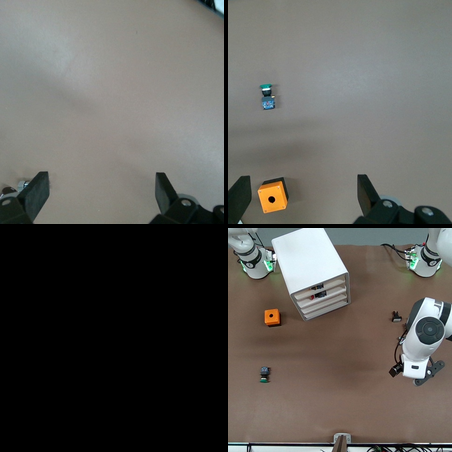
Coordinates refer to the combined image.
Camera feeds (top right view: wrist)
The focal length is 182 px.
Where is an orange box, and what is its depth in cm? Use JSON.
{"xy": [272, 195], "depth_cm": 56.2}
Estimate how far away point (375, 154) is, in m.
0.61
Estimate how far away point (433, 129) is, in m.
0.60
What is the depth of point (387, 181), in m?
0.62
